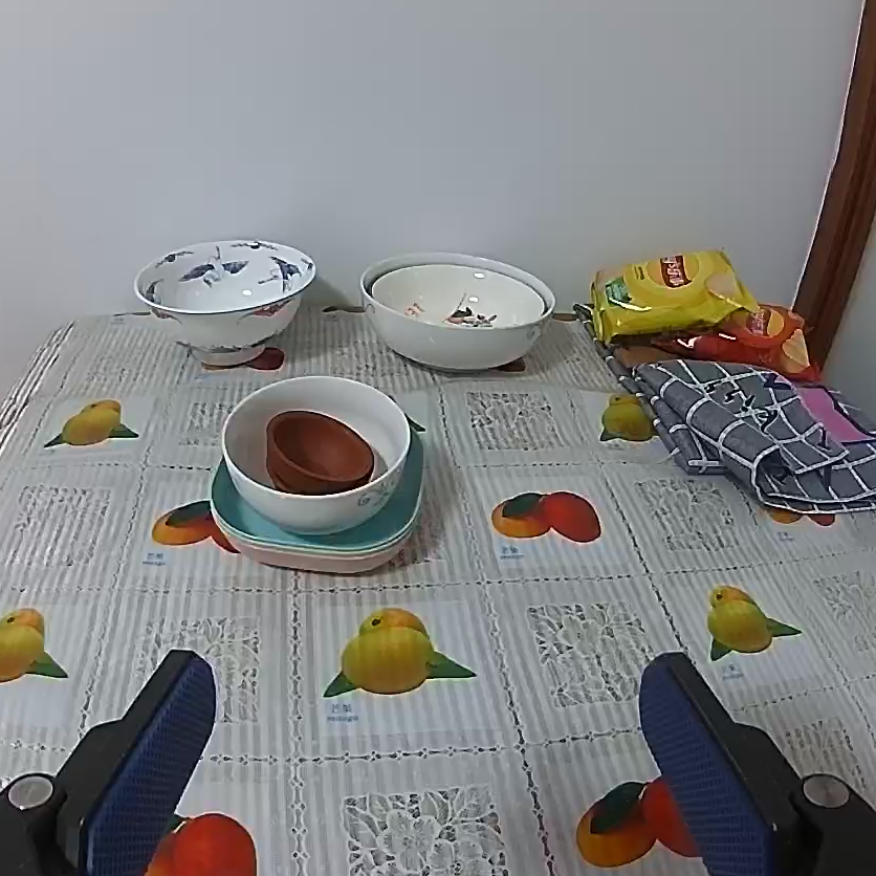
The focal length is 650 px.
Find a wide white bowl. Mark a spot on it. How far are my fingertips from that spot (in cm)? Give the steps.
Where the fingertips would meet: at (427, 657), depth ≈ 13.1 cm
Wide white bowl: at (335, 397), depth ≈ 45.1 cm
Ahead = object depth - fingertip depth = 45.1 - 13.1 = 32.0 cm
Right of the fingertips ≈ -6.5 cm
Down from the fingertips ≈ -10.0 cm
Straight-line distance = sqrt(ahead^2 + right^2 + down^2) = sqrt(32.0^2 + (-6.5)^2 + (-10.0)^2) = 34.2 cm
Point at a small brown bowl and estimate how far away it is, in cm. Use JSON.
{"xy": [330, 449], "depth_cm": 43.2}
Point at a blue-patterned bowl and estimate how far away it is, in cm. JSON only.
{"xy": [237, 316], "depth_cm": 53.0}
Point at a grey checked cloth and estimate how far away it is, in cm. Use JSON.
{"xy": [720, 416], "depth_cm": 50.1}
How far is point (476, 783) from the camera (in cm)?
31.3
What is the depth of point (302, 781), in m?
0.305
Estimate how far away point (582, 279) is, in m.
0.744
